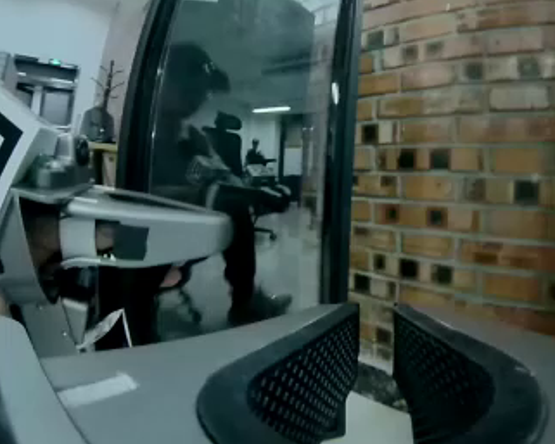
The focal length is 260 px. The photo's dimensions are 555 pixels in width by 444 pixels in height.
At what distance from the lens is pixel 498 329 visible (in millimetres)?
65

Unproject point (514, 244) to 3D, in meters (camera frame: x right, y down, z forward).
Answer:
(0.403, 0.059, 0.337)

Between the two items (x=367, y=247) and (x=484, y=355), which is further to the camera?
(x=367, y=247)

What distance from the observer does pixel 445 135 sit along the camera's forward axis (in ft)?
1.336

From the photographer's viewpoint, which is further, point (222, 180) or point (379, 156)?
point (379, 156)

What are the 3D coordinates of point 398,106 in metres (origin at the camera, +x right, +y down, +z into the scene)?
(0.245, -0.246, 0.474)

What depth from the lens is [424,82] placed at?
16.57 inches

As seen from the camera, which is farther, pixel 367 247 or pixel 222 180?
pixel 367 247

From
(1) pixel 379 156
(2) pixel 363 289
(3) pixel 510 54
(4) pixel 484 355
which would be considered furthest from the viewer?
(2) pixel 363 289

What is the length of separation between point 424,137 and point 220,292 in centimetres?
47.9

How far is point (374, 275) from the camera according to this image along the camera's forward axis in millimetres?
576

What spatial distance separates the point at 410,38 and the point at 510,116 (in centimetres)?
28.5

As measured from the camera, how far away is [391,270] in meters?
0.539

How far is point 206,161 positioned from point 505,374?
448 millimetres

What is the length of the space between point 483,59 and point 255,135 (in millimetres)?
453

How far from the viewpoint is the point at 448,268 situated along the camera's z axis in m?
0.439

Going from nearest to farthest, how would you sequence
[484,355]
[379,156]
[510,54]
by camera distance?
[484,355] → [510,54] → [379,156]

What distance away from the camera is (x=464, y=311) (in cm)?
42.2

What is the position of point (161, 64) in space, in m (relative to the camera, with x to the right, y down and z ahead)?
(-0.213, -0.250, 0.408)

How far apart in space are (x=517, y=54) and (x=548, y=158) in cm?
20.9

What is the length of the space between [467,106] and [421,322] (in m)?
0.478

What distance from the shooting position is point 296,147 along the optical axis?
43.5 centimetres

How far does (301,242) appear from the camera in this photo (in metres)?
0.460
